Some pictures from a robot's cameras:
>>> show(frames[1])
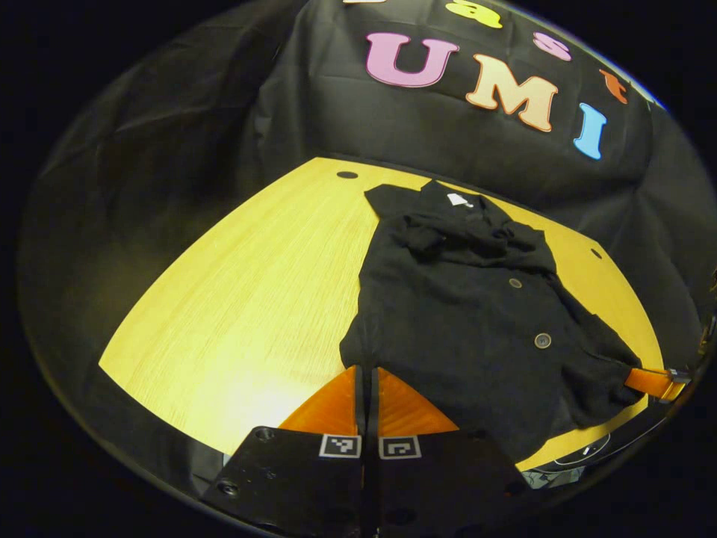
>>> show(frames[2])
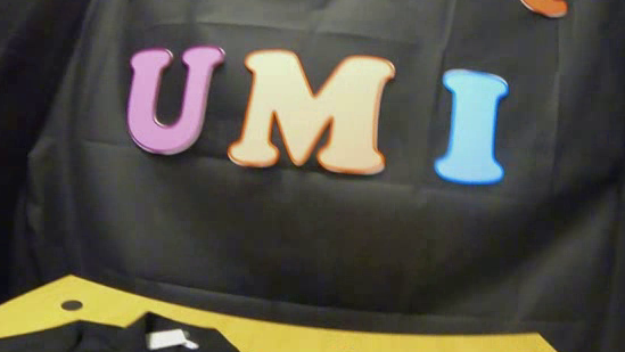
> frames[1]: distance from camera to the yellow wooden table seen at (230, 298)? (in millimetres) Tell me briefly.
Roughly 220 mm from the viewpoint.
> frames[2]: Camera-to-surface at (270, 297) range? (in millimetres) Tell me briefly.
It's roughly 895 mm from the lens.
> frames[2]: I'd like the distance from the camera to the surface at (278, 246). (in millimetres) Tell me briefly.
886 mm.
